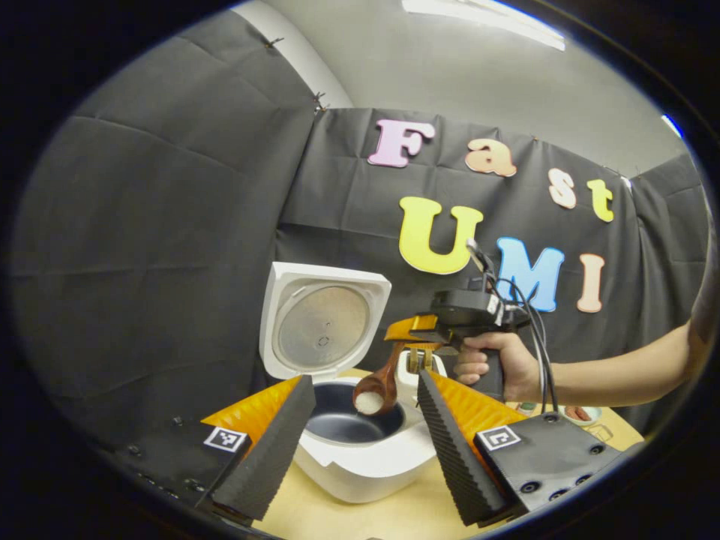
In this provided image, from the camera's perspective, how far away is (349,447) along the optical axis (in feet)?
0.85

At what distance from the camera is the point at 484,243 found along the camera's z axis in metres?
0.91

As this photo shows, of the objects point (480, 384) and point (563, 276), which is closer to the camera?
point (480, 384)

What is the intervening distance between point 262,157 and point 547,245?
131.6 cm

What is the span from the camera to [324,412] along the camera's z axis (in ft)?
1.44

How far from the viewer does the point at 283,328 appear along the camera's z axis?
0.37 meters

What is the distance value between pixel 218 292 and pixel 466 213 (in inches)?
40.46

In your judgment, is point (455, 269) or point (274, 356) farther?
point (455, 269)

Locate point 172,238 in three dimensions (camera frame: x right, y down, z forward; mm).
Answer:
(-545, -109, 531)

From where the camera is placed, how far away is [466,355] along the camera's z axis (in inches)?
9.48

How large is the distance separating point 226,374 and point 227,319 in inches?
10.06

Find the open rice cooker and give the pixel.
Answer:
(355, 442)

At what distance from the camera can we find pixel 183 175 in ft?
1.70

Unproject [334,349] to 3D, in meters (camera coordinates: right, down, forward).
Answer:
(-0.054, 0.186, 0.468)

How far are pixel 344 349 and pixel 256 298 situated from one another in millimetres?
575

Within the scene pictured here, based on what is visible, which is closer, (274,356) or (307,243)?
(274,356)

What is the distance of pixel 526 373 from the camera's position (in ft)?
0.63

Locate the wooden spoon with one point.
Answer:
(379, 388)

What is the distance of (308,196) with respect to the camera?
3.368 feet
